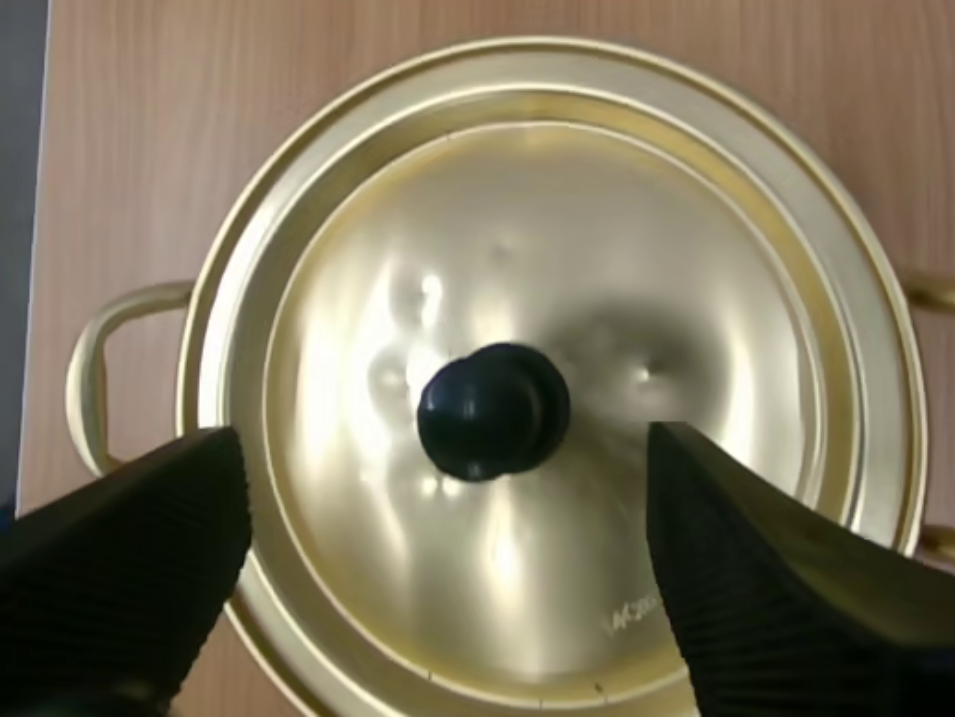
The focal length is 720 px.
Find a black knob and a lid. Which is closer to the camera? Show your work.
Black knob: pixel (492, 411), depth ≈ 13.4 cm
Lid: pixel (660, 255), depth ≈ 15.8 cm
Depths: 13.4 < 15.8
Closer to the camera: black knob
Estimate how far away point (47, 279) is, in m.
0.296
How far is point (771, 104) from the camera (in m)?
0.222
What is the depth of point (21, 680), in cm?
6.8
